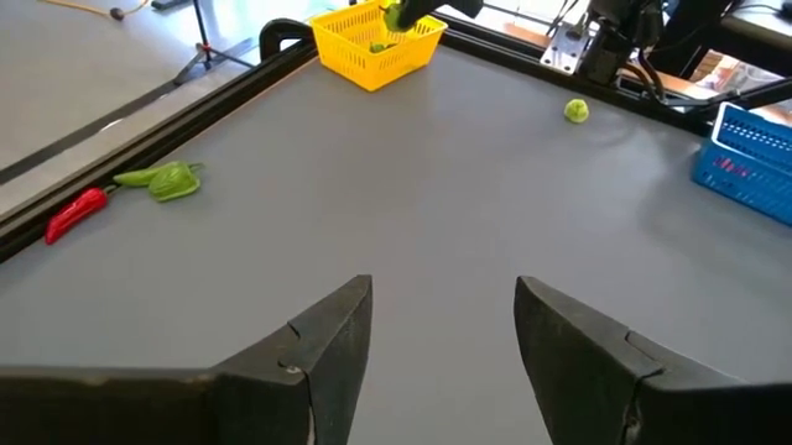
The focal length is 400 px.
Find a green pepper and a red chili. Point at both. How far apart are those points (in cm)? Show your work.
Green pepper: pixel (175, 183), depth ≈ 33.7 cm
Red chili: pixel (89, 203), depth ≈ 31.6 cm
Gap in the image plane ≈ 5.9 cm
Depth gap = 33.7 − 31.6 = 2.1 cm
Distance = √(gap in the image plane² + depth gap²) = √(5.9² + 2.1²) = 6.3 cm
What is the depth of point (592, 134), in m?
0.504
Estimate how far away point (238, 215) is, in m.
0.342
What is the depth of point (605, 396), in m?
0.061
